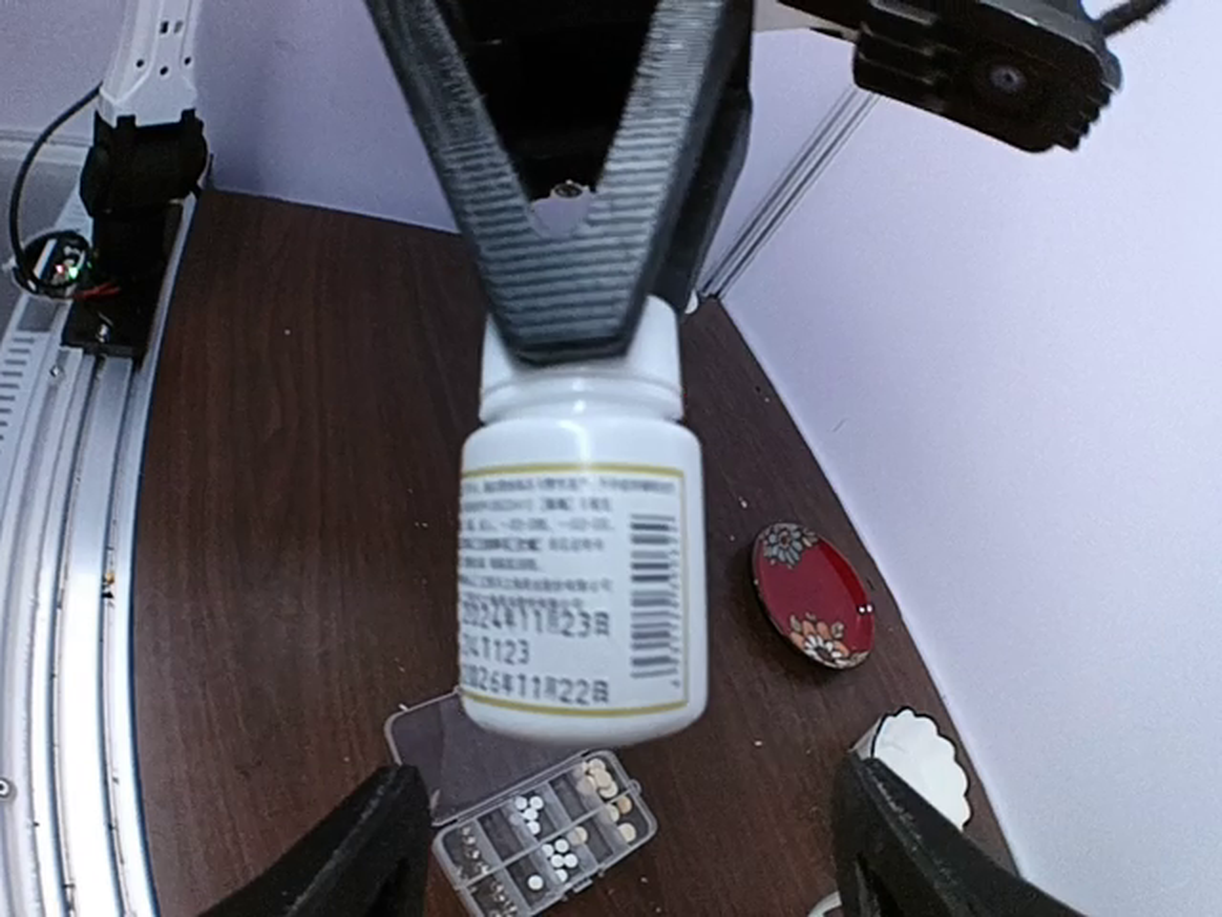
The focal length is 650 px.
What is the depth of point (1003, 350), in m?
0.622
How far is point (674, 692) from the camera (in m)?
0.074
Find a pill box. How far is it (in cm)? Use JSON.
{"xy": [520, 807], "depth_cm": 33.3}
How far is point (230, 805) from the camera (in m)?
0.253
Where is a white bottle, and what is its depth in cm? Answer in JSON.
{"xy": [583, 616], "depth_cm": 7.2}
